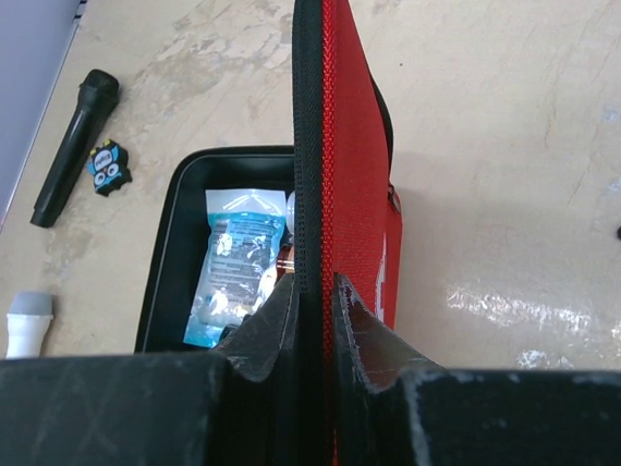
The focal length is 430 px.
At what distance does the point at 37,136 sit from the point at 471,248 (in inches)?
26.16

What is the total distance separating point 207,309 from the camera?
460 mm

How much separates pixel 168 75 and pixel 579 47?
0.506 m

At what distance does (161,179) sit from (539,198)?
0.442 m

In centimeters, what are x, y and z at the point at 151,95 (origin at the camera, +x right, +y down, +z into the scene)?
(-22.3, -19.4, 60.6)

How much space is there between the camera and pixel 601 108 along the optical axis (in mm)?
393

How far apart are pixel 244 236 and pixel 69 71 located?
1.539ft

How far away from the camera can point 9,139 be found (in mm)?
699

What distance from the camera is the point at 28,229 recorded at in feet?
2.057

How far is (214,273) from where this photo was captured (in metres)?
0.465

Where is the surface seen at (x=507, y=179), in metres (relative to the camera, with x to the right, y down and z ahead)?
(0.190, -0.052, 0.408)

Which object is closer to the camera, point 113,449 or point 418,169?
point 113,449

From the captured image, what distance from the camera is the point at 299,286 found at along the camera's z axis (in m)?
0.122

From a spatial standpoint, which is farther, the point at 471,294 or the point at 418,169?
the point at 418,169

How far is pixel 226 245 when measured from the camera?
1.531 feet

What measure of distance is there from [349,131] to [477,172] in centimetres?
31.0

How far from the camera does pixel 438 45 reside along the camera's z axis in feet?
1.539

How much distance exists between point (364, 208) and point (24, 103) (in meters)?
0.759

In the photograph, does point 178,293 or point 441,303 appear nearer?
point 441,303

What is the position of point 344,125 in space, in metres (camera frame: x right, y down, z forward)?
(0.012, -0.036, 0.145)

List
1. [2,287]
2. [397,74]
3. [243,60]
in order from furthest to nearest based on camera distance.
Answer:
[2,287] > [243,60] > [397,74]

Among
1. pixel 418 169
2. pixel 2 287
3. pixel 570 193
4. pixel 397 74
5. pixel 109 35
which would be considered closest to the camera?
pixel 570 193

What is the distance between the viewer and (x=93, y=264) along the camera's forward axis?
566 millimetres
